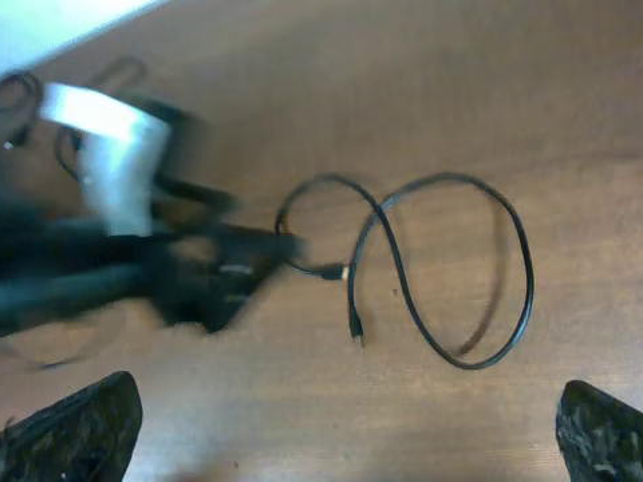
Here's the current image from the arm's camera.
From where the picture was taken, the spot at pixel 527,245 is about 37.7 cm away.
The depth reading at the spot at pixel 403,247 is 42.9 cm.
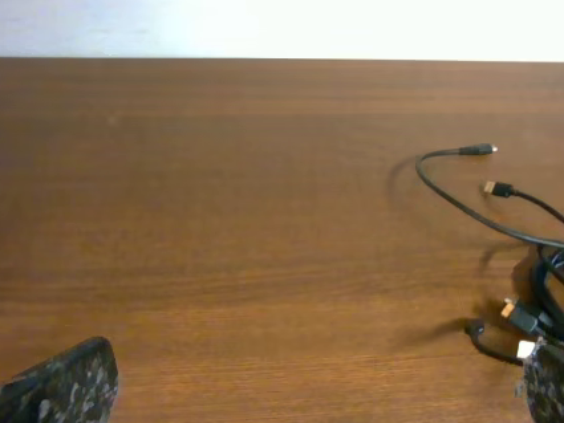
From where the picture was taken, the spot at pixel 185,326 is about 36.0 cm away.
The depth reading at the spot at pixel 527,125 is 54.7 cm.
